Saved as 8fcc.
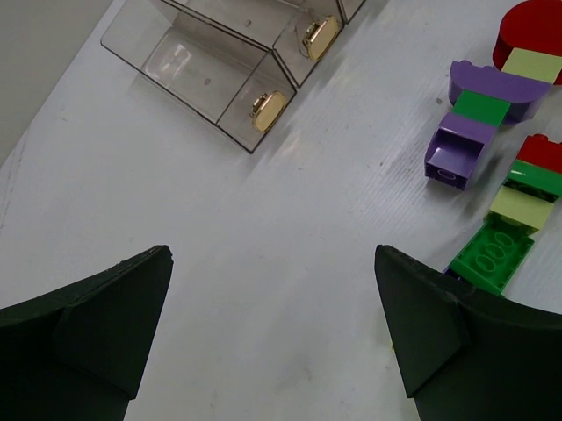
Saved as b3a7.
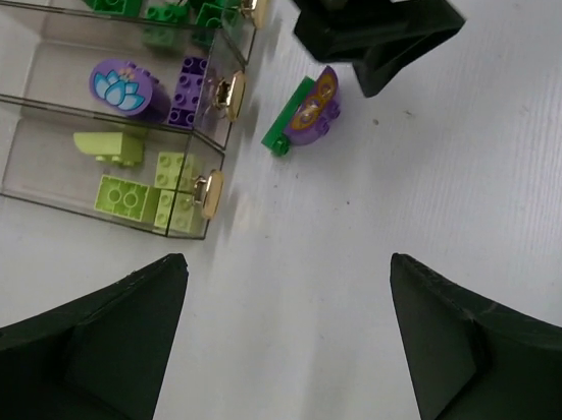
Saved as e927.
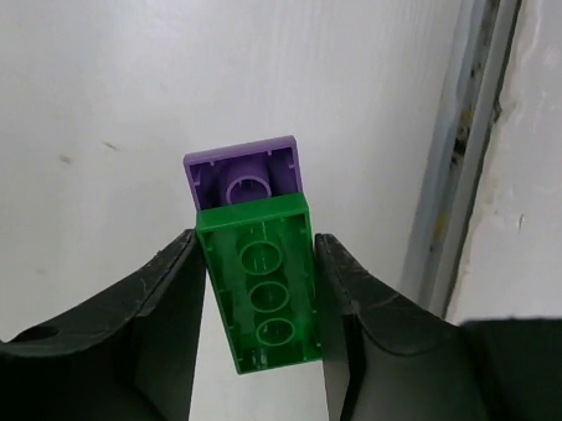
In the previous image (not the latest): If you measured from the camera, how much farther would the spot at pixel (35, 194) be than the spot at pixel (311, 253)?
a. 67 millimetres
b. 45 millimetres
a

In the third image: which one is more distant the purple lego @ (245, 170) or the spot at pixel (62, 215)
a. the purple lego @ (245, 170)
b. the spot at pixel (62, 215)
b

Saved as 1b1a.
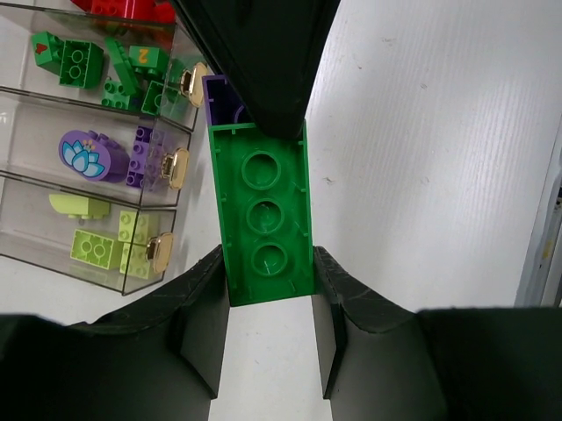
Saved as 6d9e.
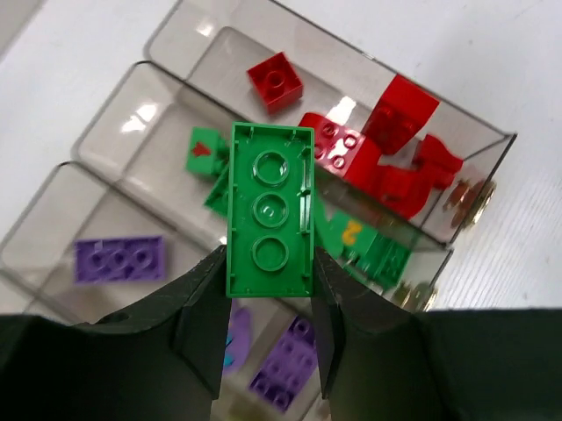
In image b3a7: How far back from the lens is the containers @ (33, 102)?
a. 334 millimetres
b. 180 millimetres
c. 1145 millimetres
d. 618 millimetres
a

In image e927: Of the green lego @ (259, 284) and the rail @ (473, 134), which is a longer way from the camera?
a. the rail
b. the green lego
a

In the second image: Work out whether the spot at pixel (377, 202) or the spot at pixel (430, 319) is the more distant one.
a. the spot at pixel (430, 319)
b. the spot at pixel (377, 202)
b

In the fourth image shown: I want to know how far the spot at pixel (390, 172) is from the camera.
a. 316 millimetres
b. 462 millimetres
a

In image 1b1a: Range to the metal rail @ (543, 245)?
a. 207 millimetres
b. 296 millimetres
b

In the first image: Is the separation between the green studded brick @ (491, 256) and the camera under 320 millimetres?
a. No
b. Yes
b

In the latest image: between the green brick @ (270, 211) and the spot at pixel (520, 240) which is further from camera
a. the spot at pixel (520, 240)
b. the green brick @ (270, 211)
a

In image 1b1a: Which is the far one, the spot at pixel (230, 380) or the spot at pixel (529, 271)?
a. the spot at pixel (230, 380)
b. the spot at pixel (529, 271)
a

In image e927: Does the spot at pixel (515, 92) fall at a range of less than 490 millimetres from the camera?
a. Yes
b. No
a

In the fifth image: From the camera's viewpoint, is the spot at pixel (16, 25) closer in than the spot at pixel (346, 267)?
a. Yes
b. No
b

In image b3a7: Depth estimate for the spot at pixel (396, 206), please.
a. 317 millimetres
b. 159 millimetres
a

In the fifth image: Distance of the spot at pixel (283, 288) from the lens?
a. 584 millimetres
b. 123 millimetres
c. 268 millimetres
b

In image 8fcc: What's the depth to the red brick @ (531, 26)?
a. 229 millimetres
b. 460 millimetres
a

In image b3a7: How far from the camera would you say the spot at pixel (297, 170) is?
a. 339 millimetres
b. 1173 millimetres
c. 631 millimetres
a

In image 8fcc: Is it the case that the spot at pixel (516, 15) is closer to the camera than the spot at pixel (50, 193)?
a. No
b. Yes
b

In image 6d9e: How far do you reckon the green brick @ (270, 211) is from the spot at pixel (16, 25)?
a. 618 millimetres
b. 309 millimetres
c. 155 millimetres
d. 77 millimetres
b

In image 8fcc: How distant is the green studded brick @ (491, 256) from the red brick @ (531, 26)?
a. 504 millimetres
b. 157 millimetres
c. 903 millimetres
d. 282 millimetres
b

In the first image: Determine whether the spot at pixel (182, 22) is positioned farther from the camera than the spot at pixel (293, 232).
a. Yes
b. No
a

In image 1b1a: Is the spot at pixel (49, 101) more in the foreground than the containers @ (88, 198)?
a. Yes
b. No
b

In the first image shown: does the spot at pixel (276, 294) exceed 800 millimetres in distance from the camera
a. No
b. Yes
a

